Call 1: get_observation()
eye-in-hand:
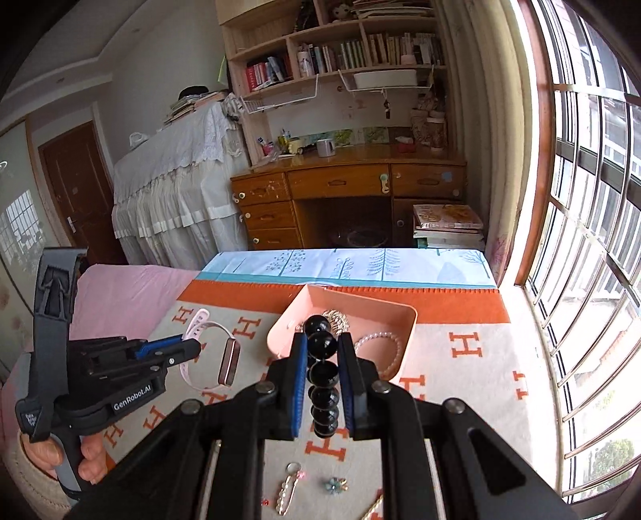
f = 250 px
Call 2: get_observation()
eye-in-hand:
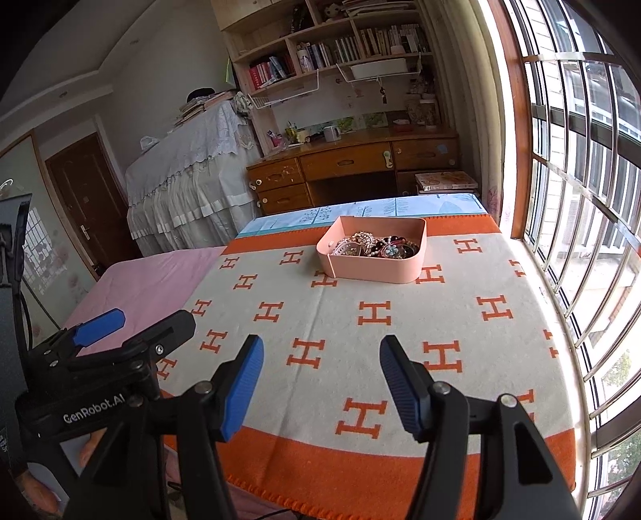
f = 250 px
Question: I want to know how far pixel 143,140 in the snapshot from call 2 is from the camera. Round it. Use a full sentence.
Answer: The depth of pixel 143,140 in the snapshot from call 2 is 1.5 meters.

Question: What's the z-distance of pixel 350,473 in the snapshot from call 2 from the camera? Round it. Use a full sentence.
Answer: In camera coordinates, pixel 350,473 in the snapshot from call 2 has a depth of 0.2 meters.

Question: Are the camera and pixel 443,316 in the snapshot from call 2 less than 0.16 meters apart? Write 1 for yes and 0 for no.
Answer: 0

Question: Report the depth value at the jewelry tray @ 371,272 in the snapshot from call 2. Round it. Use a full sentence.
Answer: By my estimate, the jewelry tray @ 371,272 in the snapshot from call 2 is 0.4 meters from the camera.

